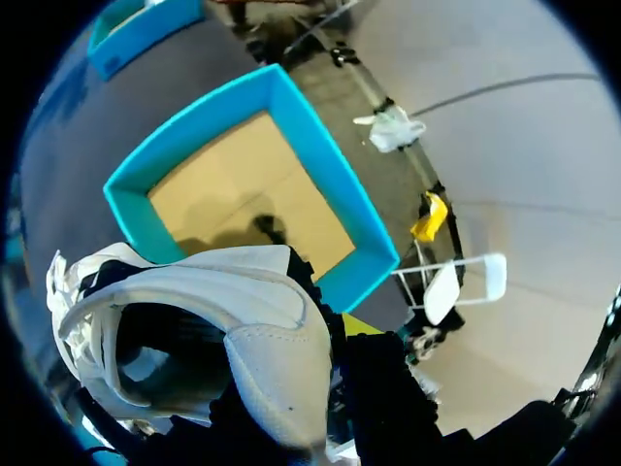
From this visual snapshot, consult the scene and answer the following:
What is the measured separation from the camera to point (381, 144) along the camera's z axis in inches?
51.31

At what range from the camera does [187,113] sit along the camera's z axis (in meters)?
0.181

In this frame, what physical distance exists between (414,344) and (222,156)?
1.790m

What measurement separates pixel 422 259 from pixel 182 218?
1.704 m

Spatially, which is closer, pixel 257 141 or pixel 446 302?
pixel 257 141

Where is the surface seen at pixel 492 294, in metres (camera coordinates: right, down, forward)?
(1.174, 0.390, 1.027)

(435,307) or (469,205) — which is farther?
(469,205)

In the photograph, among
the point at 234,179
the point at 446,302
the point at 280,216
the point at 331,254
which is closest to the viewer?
the point at 234,179

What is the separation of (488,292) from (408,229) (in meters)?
0.818

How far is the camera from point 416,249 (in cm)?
159.8

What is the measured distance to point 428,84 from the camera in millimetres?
877

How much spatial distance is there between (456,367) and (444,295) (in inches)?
43.39

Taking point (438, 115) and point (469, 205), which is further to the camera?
point (469, 205)

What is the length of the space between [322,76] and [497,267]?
1.714 meters

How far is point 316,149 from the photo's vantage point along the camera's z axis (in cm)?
29.4

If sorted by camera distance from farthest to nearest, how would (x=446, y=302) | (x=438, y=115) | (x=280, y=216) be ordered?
(x=446, y=302), (x=438, y=115), (x=280, y=216)

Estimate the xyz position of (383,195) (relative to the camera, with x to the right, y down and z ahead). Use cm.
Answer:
(43.0, -31.1, 140.8)

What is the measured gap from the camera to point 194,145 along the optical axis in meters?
0.276

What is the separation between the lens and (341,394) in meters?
1.151

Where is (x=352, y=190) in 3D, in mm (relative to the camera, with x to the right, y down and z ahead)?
(42, -71, 295)

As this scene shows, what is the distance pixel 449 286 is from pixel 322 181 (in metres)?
1.285

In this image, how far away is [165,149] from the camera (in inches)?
8.44

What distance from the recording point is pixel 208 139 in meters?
0.294
